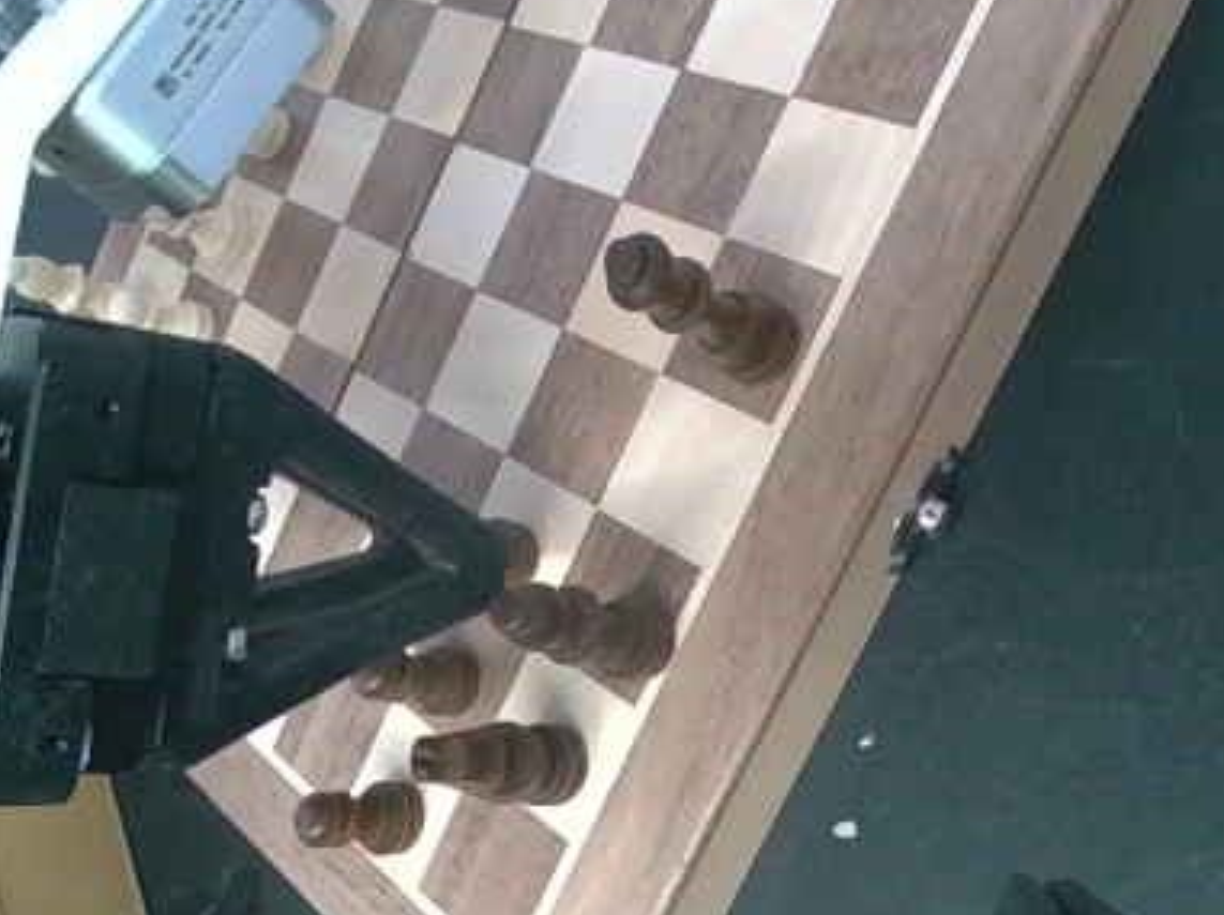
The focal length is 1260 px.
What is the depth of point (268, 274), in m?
0.35
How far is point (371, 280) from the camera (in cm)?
31.9
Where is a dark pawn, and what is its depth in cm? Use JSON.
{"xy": [746, 335], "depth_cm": 23.1}
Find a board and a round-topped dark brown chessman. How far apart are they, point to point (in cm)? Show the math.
Board: pixel (811, 17), depth ≈ 25.3 cm
Round-topped dark brown chessman: pixel (383, 820), depth ≈ 26.9 cm
Gap in the image plane ≈ 18.8 cm
Depth gap = 26.9 − 25.3 = 1.6 cm
Straight-line distance = √(gap in the image plane² + depth gap²) = √(18.8² + 1.6²) = 18.9 cm
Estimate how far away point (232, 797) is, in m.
0.32
